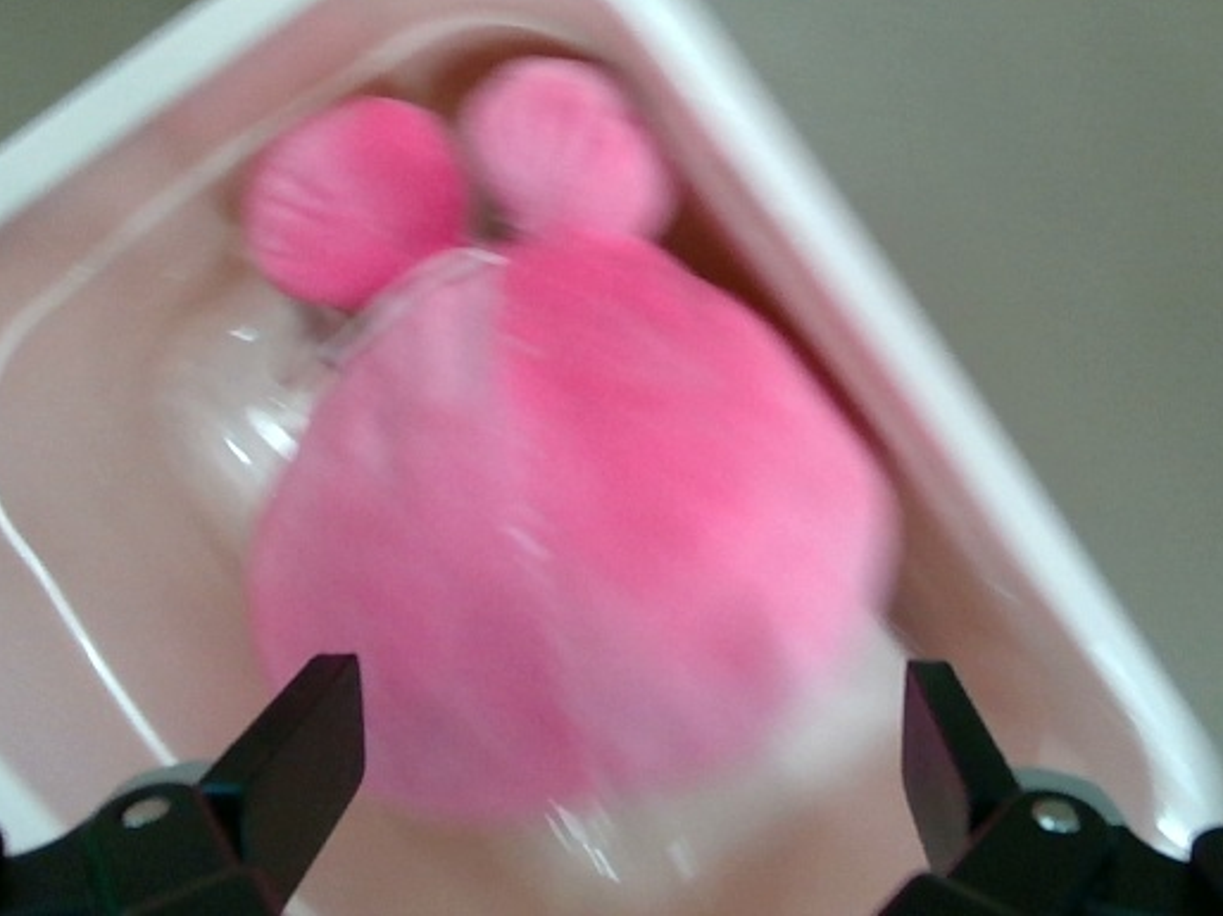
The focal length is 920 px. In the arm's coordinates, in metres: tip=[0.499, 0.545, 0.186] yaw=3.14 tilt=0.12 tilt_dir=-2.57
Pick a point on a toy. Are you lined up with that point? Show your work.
Toy: at (588, 522)
Going straight down, the gripper lands at: (635, 625)
Offset right in the image ≈ -0.009 m
Offset up in the image ≈ 0.022 m
Image right, in the arm's axes = (cos(yaw), sin(yaw)) = (cos(3.14), sin(3.14)) = (-1.000, 0.002)
Image up, in the arm's axes = (-sin(yaw), cos(yaw)) = (-0.002, -1.000)
Move = offset right * image right + offset up * image up = -0.009 * (-1.000, 0.002) + 0.022 * (-0.002, -1.000) = (0.009, -0.022) m
New position = tip + move = (0.499, 0.545) + (0.009, -0.022) = (0.508, 0.523) m
Length of the move = sqrt(0.009^2 + (-0.022)^2) = 0.024 m
Lined up (within 0.02 m)? 0.024 >= 0.02, so no
